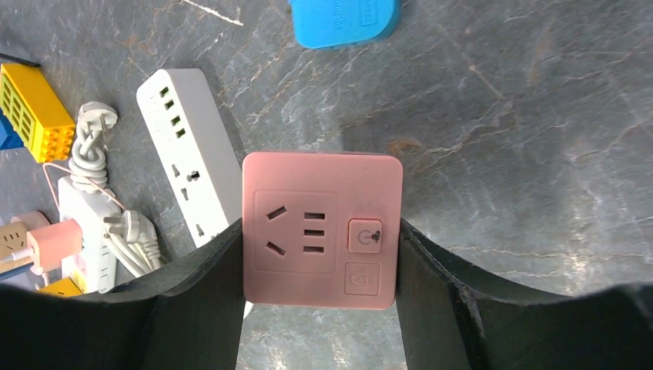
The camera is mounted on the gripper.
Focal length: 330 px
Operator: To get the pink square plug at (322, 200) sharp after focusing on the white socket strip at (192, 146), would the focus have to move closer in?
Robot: yes
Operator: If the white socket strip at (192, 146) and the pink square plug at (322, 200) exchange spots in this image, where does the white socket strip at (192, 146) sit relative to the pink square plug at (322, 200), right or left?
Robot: right
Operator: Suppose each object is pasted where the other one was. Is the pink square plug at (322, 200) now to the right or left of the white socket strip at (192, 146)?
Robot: left
